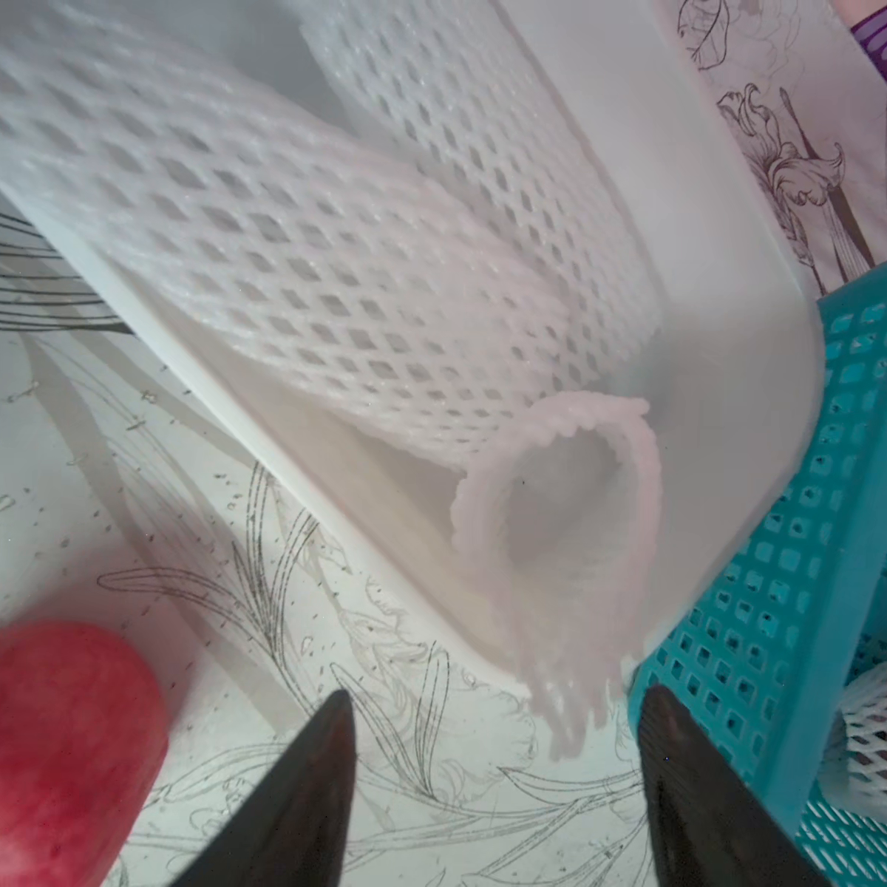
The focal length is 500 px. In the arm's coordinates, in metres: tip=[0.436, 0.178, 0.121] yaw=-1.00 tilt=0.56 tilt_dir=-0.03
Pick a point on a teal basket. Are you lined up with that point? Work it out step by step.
Teal basket: pixel (877, 460)
Going straight down, the gripper lands at: (408, 568)
Gap right in the image ≈ 0.105 m
Gap up in the image ≈ 0.045 m
Image right, in the arm's axes = (cos(yaw), sin(yaw)) = (cos(-1.00), sin(-1.00)) = (0.540, -0.841)
Image up, in the arm's axes = (-sin(yaw), cos(yaw)) = (0.841, 0.540)
Move = gap right × image right + gap up × image up = 0.105 × (0.540, -0.841) + 0.045 × (0.841, 0.540) = (0.095, -0.064) m
Target = tip + move = (0.436, 0.178) + (0.095, -0.064) = (0.531, 0.114) m
Length of the move = √(0.095² + (-0.064)²) = 0.115 m
Lined up (within 0.02 m)? 0.115 ≥ 0.02, so no
